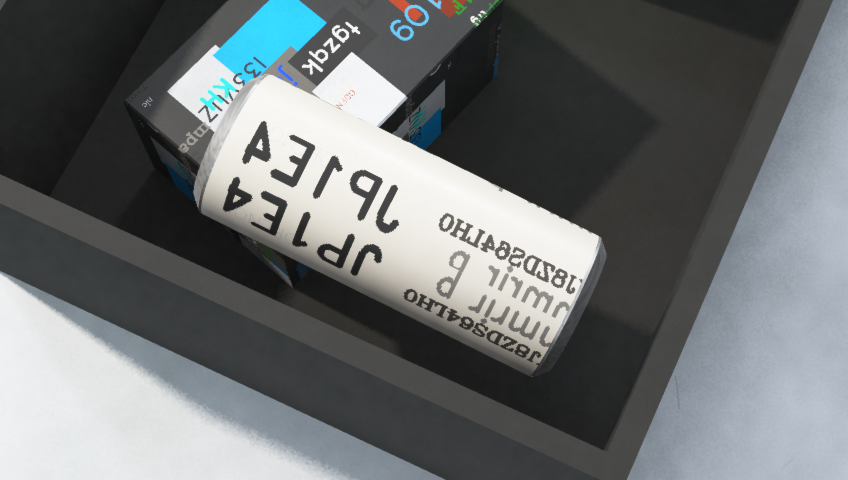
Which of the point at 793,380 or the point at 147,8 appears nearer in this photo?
the point at 793,380

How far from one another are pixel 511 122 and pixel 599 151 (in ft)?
0.124

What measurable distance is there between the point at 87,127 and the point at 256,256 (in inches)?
3.54

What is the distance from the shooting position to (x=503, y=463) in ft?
1.618

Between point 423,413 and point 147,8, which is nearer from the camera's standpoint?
point 423,413

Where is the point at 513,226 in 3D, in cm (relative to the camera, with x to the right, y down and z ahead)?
(2.9, -0.4, 49.0)

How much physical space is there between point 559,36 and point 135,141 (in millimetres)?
181

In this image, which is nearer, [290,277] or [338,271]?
[338,271]

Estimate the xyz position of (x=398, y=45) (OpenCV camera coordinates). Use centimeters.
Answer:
(-0.9, -7.2, 55.5)

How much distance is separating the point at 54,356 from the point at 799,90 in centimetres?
32.1

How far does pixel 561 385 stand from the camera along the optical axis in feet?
1.901

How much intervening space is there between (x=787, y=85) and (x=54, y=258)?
0.257m

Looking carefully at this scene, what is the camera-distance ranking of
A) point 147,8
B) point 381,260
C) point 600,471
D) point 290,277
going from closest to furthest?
point 600,471 → point 381,260 → point 290,277 → point 147,8

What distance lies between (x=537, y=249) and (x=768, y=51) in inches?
7.58

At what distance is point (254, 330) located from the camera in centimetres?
48.1

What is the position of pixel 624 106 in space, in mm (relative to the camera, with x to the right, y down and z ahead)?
(83, -55, 618)

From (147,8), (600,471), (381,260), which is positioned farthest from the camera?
(147,8)

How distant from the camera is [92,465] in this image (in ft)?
1.883

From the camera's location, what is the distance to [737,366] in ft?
1.917

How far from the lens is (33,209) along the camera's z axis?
18.91 inches

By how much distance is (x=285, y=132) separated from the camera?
489 mm

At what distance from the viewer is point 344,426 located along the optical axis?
1.855 ft

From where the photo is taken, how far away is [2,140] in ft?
1.793
